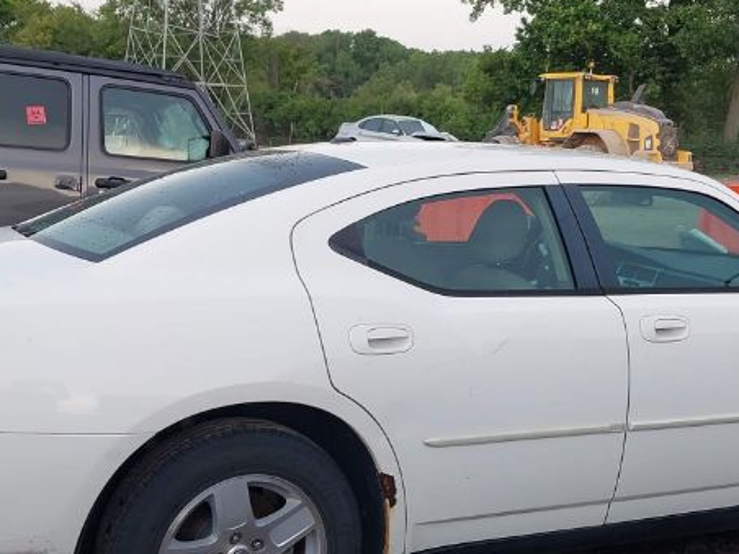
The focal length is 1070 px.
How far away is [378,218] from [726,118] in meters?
46.0

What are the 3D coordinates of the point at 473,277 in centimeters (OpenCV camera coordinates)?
(33, 0, 340)

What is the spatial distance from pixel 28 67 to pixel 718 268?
193 inches

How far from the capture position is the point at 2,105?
6.95m

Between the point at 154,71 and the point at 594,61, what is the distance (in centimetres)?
3770

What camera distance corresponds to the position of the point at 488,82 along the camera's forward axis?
45777 mm

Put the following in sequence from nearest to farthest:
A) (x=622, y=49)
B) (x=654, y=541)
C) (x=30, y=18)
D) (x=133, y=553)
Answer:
(x=133, y=553), (x=654, y=541), (x=622, y=49), (x=30, y=18)

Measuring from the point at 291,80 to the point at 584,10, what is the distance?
38.9 m

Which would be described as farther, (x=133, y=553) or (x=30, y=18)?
(x=30, y=18)

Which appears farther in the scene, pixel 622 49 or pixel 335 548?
pixel 622 49

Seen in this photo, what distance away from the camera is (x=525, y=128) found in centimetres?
2952

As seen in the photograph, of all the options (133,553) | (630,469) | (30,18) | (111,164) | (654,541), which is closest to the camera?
(133,553)

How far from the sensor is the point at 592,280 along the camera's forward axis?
138 inches

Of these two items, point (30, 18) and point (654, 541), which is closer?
point (654, 541)

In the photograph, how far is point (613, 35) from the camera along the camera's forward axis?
4188 cm

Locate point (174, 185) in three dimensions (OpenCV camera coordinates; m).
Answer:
(-0.67, -0.32, 3.74)

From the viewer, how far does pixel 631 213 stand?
3892 millimetres

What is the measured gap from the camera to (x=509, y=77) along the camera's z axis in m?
44.6

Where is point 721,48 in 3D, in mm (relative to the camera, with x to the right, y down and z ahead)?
(13904, -9033, 41704)

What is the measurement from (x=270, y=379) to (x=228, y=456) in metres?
0.23

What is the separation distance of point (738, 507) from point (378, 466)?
1433 millimetres

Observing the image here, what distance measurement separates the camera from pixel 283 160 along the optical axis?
3761mm

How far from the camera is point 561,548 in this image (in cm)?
348
